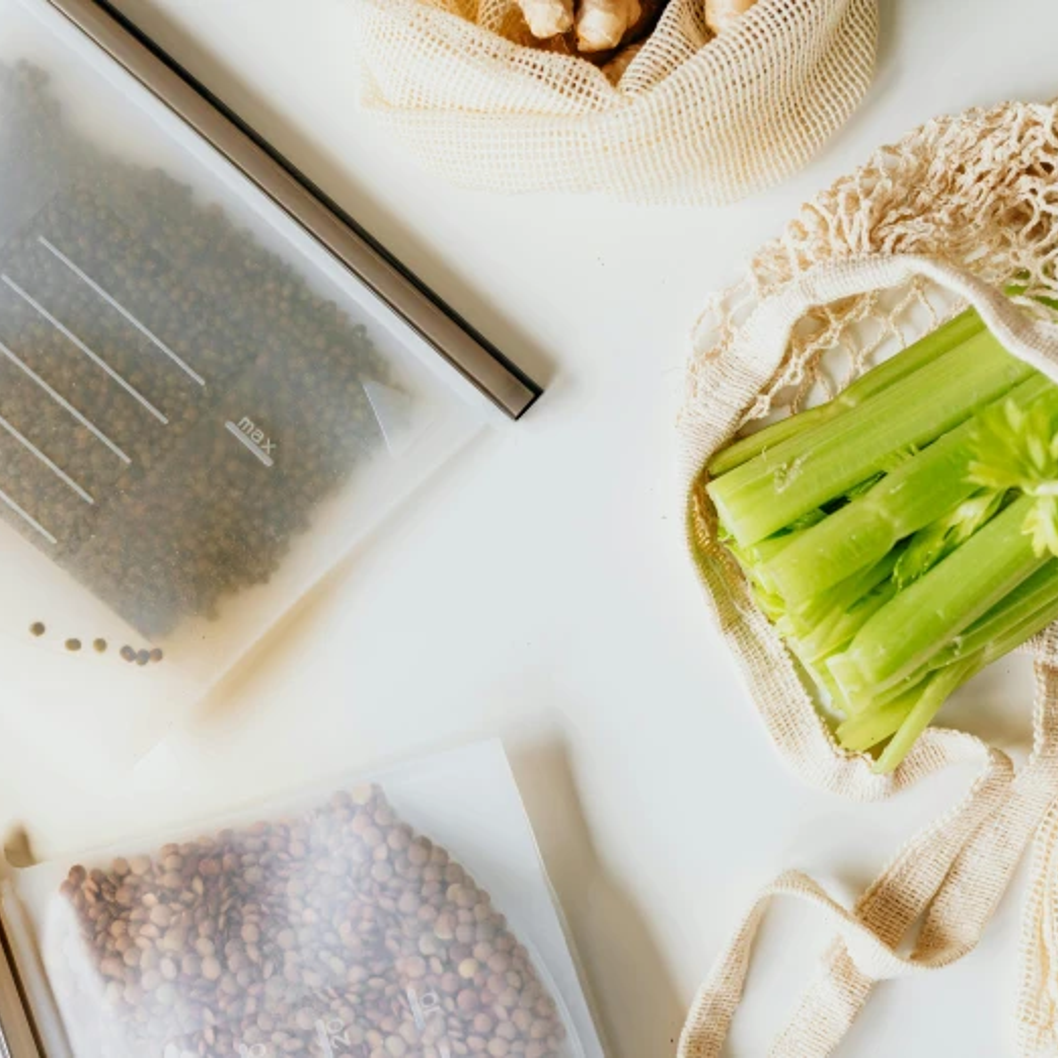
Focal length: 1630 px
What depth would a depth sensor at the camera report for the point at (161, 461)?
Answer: In this image, the depth of the point at (161, 461) is roughly 0.637 m.
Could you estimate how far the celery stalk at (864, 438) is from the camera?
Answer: Relative to the camera, the celery stalk at (864, 438) sits at a depth of 0.591 m.
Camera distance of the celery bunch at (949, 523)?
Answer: The distance between the lens and the celery bunch at (949, 523) is 0.577 m.
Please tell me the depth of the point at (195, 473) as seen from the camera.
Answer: The range from the camera to the point at (195, 473) is 0.637 m.
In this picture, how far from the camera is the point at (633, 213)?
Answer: Relative to the camera, the point at (633, 213) sits at a depth of 0.644 m.
